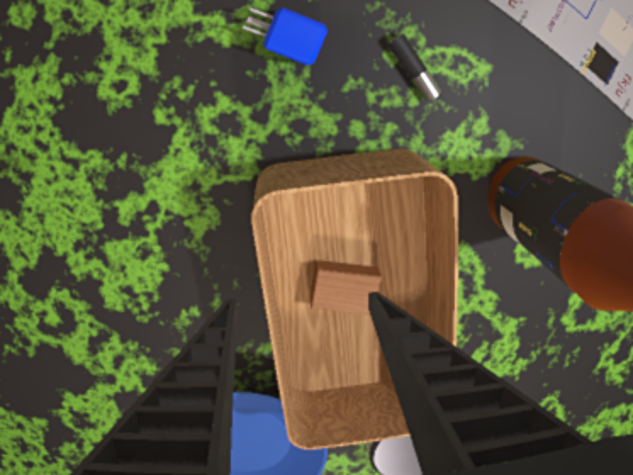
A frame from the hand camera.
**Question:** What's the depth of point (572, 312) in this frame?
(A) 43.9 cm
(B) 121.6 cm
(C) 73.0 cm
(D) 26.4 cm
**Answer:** (A)

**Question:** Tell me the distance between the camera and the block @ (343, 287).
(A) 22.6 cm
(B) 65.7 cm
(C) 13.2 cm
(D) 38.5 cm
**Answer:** (D)

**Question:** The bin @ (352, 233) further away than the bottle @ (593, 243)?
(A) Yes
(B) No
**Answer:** (A)

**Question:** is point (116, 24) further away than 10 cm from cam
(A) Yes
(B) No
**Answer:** (A)

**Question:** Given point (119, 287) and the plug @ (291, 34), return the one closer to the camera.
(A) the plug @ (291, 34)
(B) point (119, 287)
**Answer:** (A)

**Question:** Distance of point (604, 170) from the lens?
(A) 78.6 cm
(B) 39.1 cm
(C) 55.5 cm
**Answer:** (B)

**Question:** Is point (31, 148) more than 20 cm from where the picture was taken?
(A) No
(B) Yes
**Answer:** (B)

